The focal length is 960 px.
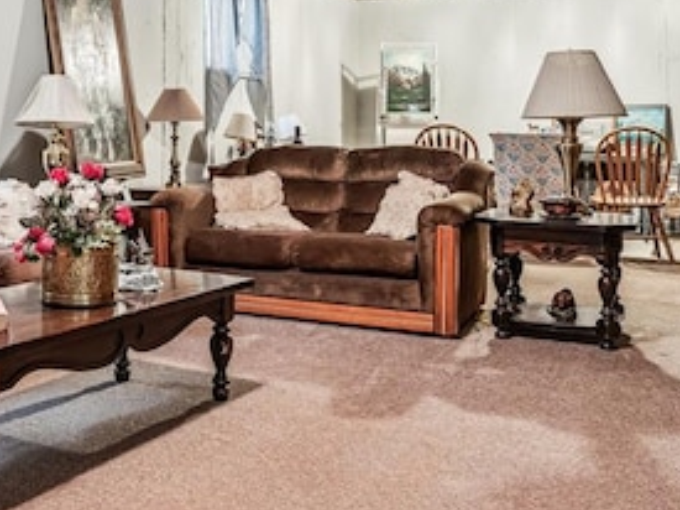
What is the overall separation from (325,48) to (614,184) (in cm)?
355

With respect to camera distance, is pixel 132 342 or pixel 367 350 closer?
pixel 132 342

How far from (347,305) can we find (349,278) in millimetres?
145

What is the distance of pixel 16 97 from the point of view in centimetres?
553

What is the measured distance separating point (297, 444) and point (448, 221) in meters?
1.92

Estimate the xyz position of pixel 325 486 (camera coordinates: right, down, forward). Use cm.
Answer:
(-5, 66, 283)

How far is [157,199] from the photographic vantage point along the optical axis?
5.38 meters

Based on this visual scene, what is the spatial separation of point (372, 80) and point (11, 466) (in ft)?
28.7

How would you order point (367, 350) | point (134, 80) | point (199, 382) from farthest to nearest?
point (134, 80)
point (367, 350)
point (199, 382)

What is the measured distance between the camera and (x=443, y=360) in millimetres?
4487

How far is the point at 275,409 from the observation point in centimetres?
356

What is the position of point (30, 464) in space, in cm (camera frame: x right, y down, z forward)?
(-94, 64, 285)

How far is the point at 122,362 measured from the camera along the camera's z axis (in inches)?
153

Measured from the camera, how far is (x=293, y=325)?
201 inches

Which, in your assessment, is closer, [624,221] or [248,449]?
[248,449]

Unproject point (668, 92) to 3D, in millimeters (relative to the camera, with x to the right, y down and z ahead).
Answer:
(3162, -1615, 10108)

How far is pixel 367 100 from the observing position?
11058 millimetres

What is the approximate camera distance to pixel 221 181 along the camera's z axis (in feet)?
18.8

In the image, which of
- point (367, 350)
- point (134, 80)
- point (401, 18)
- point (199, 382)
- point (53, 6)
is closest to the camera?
point (199, 382)

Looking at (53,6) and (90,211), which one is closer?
(90,211)

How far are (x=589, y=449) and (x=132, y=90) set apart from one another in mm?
4327

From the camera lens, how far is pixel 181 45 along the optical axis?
7.29m

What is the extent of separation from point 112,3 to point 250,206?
6.18 feet
